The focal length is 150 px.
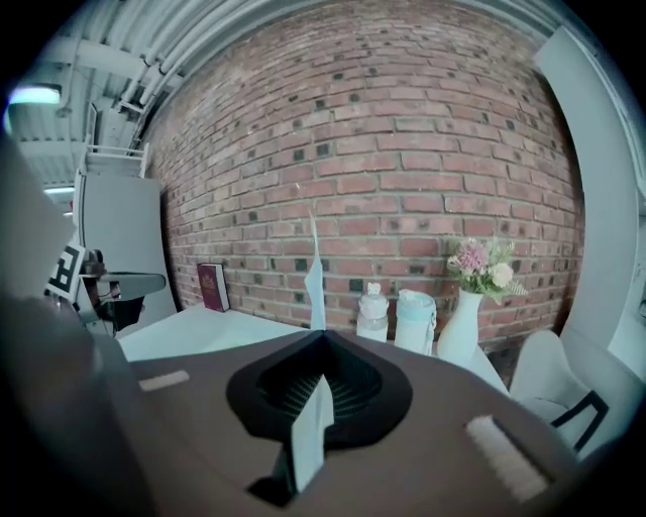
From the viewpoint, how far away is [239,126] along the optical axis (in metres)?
0.46

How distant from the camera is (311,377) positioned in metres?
0.09

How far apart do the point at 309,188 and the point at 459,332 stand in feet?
1.80

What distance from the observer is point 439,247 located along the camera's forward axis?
0.36 m

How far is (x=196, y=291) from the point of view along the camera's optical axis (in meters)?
0.72

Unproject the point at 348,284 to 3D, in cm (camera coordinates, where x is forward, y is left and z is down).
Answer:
(45.1, -6.9, 8.9)

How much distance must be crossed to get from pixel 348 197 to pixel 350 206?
0.087 ft

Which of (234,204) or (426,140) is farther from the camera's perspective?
(234,204)

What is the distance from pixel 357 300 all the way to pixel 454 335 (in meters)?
0.28

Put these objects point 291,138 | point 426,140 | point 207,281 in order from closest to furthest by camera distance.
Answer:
point 426,140
point 291,138
point 207,281

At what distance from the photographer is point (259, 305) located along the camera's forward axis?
57.3cm

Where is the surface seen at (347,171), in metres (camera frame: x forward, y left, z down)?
(0.392, -0.061, -0.235)

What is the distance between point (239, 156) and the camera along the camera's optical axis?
48.5 centimetres

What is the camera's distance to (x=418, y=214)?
1.180ft

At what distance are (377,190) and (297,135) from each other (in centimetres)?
31.2

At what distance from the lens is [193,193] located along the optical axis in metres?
0.60

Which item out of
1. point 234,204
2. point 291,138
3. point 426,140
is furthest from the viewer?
point 234,204

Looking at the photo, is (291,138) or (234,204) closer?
(291,138)

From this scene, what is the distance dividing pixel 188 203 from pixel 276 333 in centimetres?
80.9

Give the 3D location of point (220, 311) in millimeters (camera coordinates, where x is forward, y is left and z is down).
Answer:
(593, 484, 260)

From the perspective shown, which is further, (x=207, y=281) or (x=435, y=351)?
(x=207, y=281)

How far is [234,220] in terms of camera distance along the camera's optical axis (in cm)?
54.1

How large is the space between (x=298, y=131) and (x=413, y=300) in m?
0.58
